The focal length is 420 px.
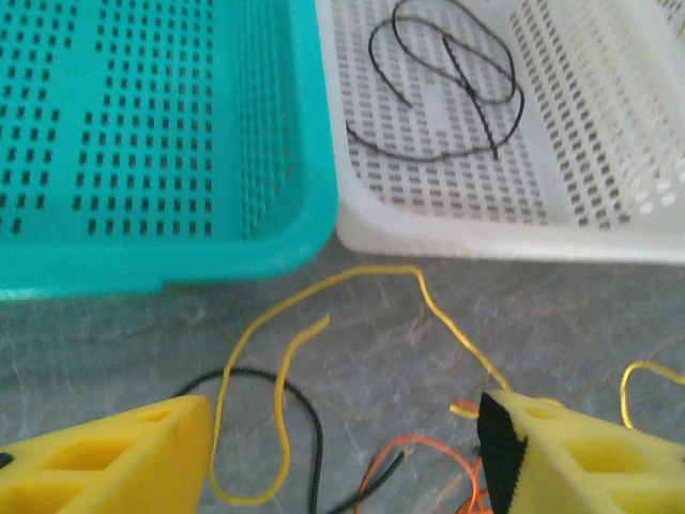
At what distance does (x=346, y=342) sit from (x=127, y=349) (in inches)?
4.78

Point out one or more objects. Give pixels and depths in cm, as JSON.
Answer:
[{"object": "teal basket", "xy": [160, 261], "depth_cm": 13.4}]

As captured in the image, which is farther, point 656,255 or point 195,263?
point 656,255

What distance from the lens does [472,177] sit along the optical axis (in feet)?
1.09

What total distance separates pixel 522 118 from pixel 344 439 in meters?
0.31

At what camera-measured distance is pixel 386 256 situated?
0.29 meters

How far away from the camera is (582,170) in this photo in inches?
13.13

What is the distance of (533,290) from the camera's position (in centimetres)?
31.3

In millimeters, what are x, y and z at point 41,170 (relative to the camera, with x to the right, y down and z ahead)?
(-170, -50, 239)

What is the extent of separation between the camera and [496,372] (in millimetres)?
277

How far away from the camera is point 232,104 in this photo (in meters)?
0.28

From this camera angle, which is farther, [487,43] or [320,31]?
[487,43]

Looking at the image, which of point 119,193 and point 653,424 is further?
point 653,424

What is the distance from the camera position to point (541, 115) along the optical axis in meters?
0.37

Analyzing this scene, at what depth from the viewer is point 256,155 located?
0.23m

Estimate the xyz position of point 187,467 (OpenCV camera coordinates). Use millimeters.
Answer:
(-29, 41, 82)

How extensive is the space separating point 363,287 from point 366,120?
0.439 feet

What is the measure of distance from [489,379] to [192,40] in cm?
31.6
